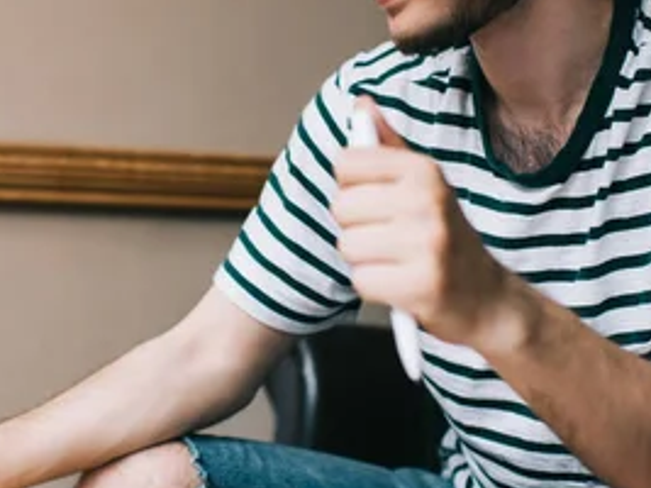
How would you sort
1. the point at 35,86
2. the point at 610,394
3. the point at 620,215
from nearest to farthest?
the point at 610,394
the point at 620,215
the point at 35,86

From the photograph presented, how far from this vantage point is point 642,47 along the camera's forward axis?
1.21 metres

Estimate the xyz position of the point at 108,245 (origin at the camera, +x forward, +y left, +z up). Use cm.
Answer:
(187, 30, 0)

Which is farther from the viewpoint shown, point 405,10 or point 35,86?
point 35,86

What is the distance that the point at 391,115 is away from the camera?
1.33m

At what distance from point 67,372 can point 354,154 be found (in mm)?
1118

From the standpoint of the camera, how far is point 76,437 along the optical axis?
120cm

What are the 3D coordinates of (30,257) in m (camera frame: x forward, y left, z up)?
(1.81, 0.40, -0.02)

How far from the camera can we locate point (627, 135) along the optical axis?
1178mm

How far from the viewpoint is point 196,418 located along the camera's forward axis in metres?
1.27

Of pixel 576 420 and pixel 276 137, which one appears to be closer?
pixel 576 420

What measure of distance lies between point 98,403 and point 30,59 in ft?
2.39

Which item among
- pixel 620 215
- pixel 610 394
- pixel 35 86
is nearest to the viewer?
pixel 610 394

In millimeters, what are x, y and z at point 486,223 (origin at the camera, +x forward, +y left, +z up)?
(1232, -147, 19)

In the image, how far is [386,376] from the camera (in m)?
1.74

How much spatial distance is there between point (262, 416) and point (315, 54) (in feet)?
1.80

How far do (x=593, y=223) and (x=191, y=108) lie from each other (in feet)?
2.89

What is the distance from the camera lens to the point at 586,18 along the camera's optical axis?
1.28 meters

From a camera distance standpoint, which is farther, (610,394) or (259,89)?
(259,89)

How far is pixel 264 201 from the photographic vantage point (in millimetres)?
1390

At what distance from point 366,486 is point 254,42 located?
2.83 feet

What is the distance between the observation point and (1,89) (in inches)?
70.3

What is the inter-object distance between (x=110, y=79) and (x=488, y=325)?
1.11 meters
